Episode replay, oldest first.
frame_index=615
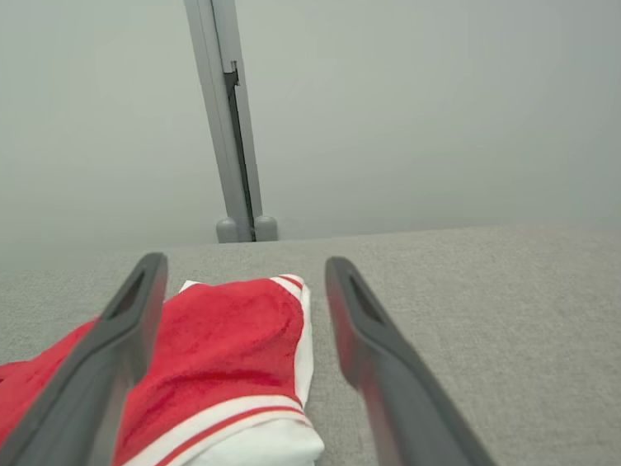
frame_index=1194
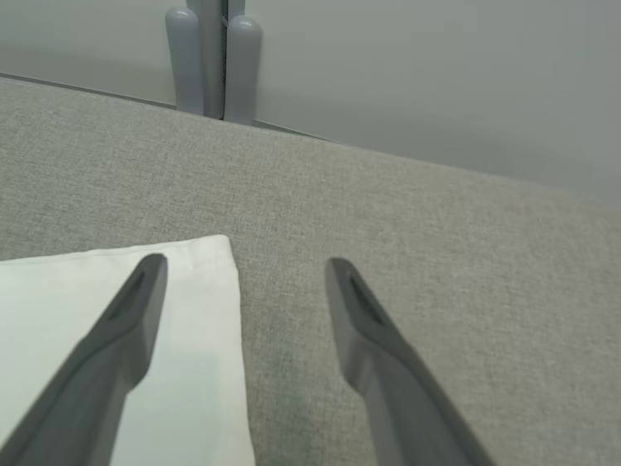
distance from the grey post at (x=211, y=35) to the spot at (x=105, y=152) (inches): 11.9
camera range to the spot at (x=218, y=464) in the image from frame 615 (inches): 7.5
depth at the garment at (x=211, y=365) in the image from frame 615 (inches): 8.1
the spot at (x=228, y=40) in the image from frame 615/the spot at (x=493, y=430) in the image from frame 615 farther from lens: spot at (x=228, y=40) in the image from frame 615
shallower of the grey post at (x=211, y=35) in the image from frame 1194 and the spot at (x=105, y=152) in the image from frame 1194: spot at (x=105, y=152) in the image from frame 1194
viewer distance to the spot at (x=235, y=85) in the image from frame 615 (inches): 23.9
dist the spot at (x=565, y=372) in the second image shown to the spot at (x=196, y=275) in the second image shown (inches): 6.7
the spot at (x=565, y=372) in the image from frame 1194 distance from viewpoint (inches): 7.5
